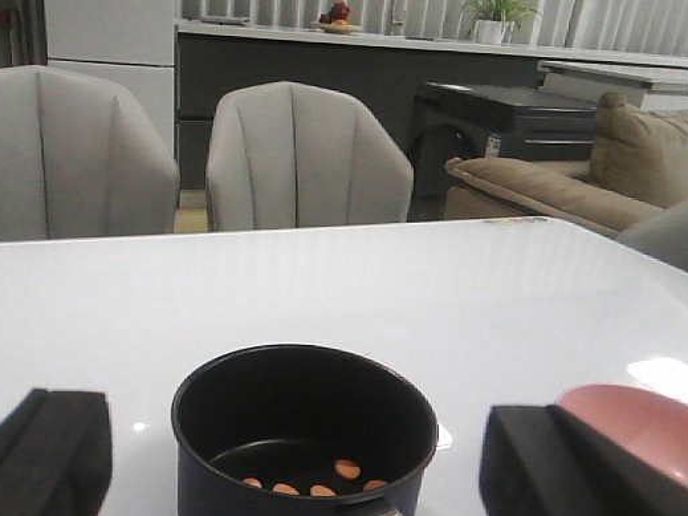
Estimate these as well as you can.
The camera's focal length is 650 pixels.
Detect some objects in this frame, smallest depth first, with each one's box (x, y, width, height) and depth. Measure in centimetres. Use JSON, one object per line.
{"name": "gray upholstered chair", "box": [205, 82, 207, 149], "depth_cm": 142.1}
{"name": "brown cushion", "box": [447, 158, 214, 78], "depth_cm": 170.7}

